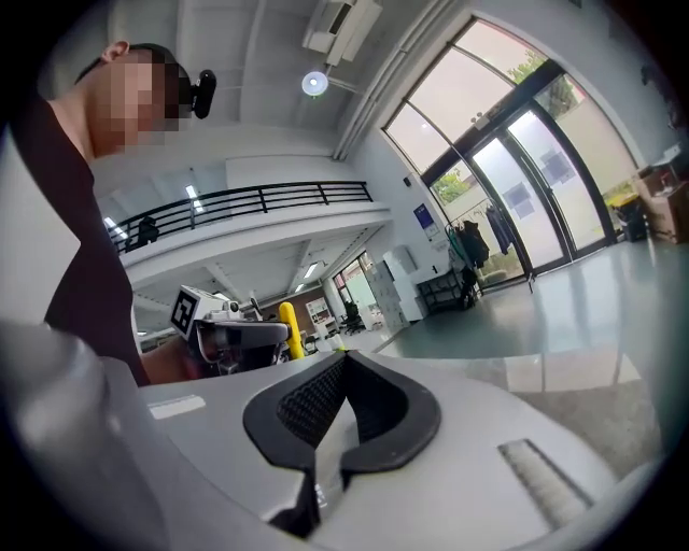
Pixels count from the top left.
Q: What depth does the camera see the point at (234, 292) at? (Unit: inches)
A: Approx. 151.2 inches.
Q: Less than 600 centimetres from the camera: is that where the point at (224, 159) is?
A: Yes.
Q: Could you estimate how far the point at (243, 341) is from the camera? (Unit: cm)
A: Approx. 17.5 centimetres.
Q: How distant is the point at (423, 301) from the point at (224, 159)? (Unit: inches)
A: Approx. 209.9 inches.
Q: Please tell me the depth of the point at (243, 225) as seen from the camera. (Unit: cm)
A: Approx. 215.6 centimetres.
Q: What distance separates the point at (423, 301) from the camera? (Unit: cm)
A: Approx. 318.7 centimetres.
